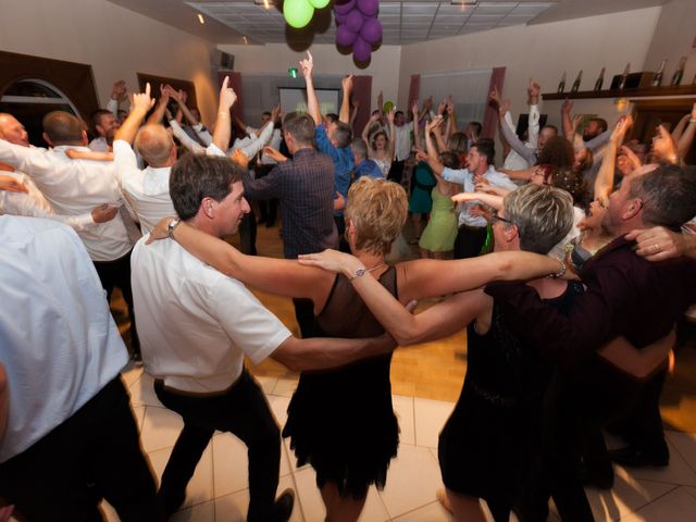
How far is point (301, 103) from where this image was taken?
922 cm

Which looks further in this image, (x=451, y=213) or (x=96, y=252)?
(x=451, y=213)

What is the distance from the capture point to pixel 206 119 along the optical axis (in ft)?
26.9

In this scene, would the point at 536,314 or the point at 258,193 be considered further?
the point at 258,193

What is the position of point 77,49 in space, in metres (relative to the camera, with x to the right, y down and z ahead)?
(-3.61, -2.82, 4.62)

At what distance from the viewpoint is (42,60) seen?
4.16 metres

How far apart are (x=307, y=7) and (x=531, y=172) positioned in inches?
120

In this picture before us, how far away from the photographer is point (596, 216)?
1.91 m

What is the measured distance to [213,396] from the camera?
1249mm

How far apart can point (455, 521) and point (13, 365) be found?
187 cm

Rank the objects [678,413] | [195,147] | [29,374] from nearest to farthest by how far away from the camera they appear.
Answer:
1. [29,374]
2. [678,413]
3. [195,147]

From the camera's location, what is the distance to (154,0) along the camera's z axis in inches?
197

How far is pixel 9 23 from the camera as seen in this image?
12.3 feet

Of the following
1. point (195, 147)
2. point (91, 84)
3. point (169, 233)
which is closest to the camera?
point (169, 233)

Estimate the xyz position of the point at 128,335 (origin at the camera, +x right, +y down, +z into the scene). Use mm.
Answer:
(-1882, 640, 2975)

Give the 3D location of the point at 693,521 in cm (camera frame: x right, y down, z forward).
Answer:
(168, 126, 168)

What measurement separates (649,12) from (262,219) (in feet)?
20.1

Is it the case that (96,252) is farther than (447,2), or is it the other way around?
(447,2)

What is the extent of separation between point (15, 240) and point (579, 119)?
4.80 m

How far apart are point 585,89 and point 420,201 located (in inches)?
120

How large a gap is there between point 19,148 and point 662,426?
13.6 feet

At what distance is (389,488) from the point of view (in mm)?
1805

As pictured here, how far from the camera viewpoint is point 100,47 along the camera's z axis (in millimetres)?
4988
